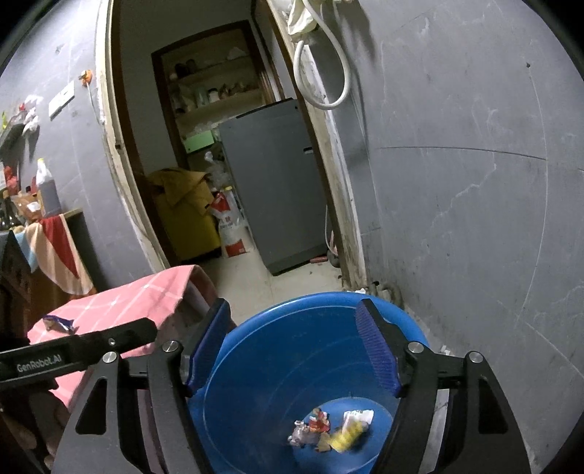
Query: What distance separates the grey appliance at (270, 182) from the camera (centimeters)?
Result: 103.4
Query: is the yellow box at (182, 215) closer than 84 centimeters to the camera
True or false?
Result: false
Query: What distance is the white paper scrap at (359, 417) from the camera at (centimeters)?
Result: 30.8
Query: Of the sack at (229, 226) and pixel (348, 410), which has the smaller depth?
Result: pixel (348, 410)
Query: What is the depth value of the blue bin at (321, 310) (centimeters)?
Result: 30.1
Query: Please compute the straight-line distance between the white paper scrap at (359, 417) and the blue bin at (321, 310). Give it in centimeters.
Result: 24.7
